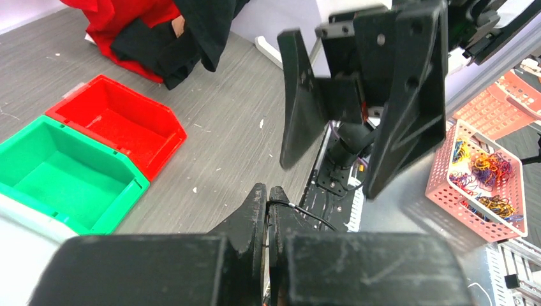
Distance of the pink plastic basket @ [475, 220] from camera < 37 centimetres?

no

